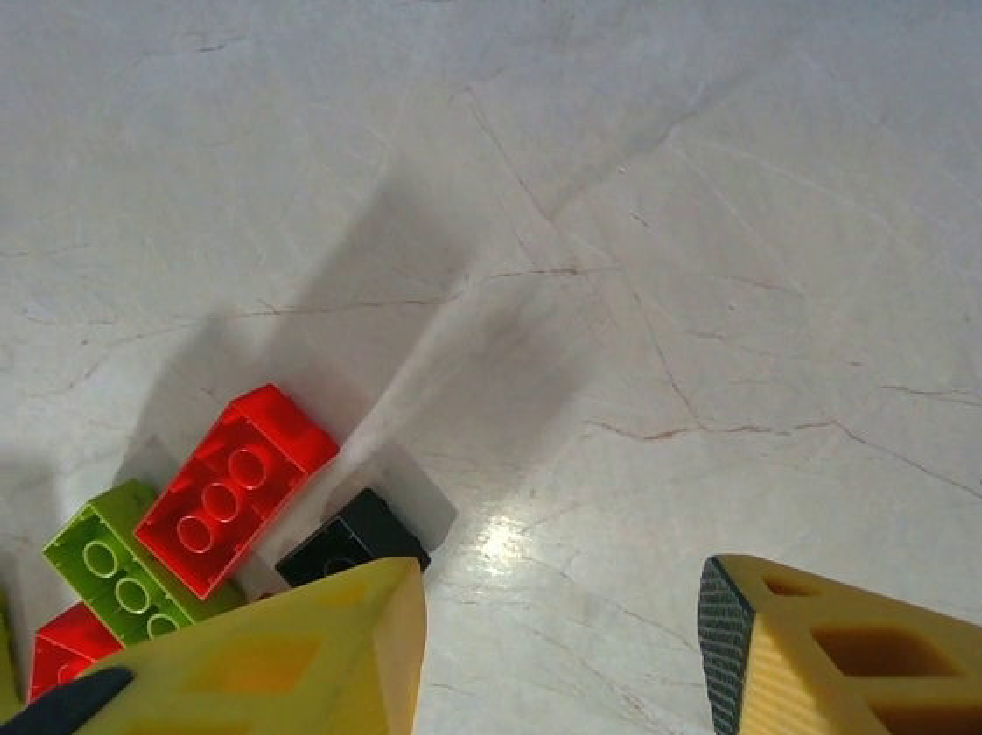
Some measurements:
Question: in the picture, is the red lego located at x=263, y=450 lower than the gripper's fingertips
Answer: No.

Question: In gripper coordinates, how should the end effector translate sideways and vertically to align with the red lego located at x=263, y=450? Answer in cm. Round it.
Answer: To line the gripper up with the red lego located at x=263, y=450 in its own frame, it should move 9 centimetres to the left and 5 centimetres down.

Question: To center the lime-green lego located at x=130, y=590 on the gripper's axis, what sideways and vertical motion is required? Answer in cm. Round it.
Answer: Shift 14 centimetres to the left and 11 centimetres down.

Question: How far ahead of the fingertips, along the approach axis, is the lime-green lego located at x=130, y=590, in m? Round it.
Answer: It's 0.10 metres.

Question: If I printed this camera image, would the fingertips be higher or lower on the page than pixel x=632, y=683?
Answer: The fingertips are higher in the camera image.

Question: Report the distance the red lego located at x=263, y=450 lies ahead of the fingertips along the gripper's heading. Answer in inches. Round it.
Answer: About 4 inches.

